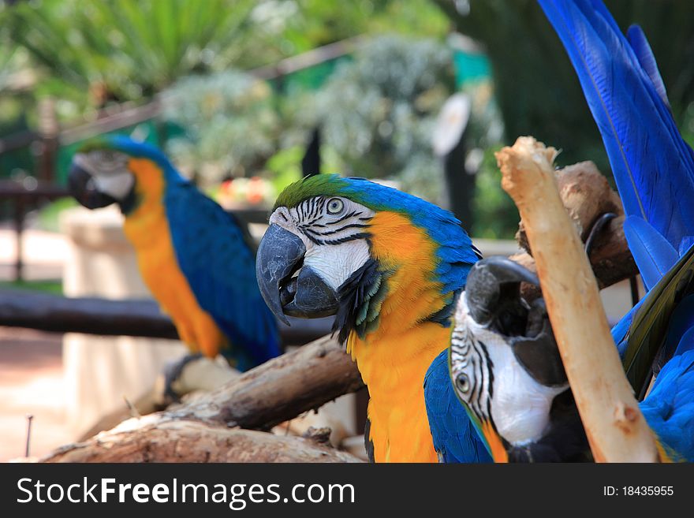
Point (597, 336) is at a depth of seventy-four centimetres.
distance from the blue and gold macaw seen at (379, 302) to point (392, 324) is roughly three centimetres
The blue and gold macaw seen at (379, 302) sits one hundred five centimetres from the camera.
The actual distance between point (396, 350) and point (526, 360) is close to thirty-one centimetres.
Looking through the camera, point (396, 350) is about one hundred seven centimetres away.
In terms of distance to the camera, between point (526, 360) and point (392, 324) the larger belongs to point (392, 324).
